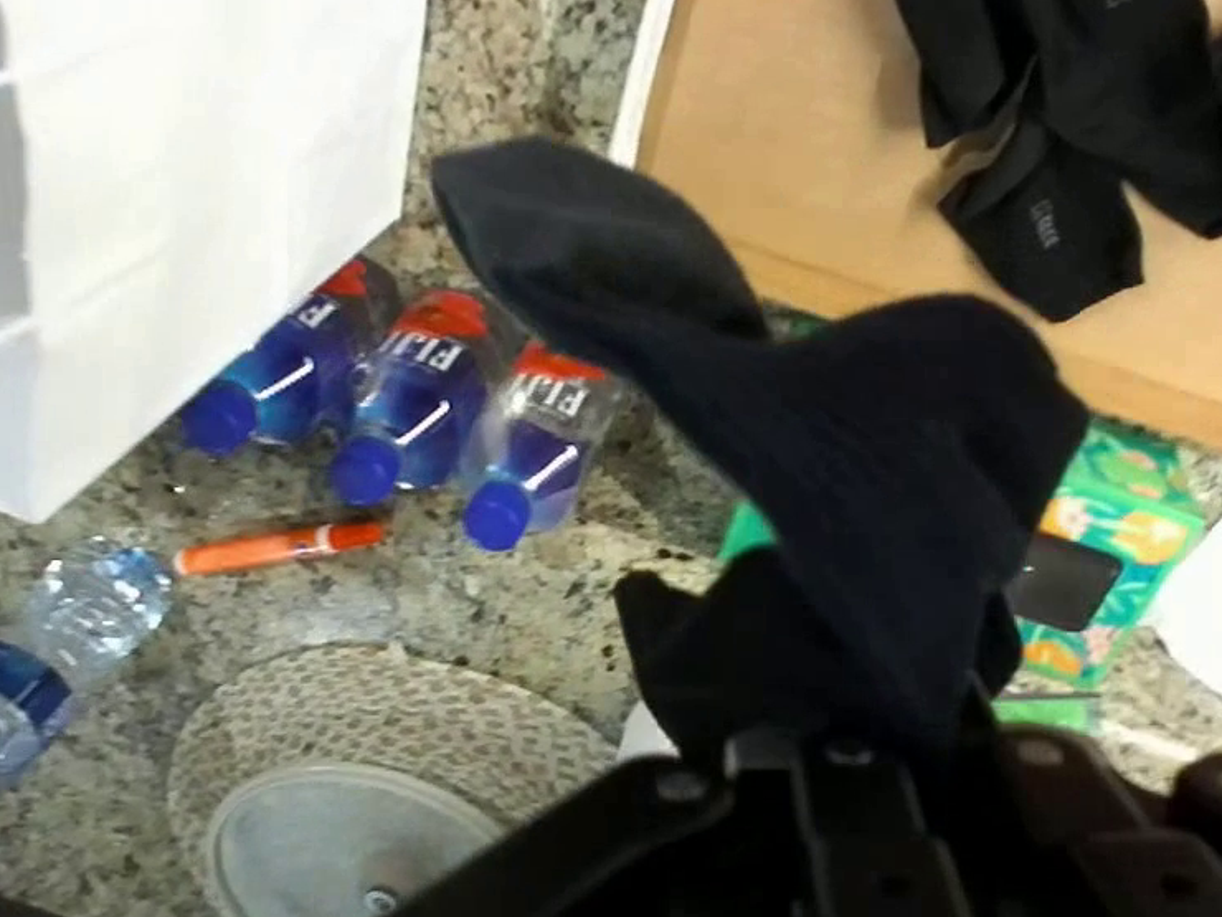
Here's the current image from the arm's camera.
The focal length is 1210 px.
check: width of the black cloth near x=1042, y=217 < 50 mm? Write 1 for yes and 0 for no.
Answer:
0
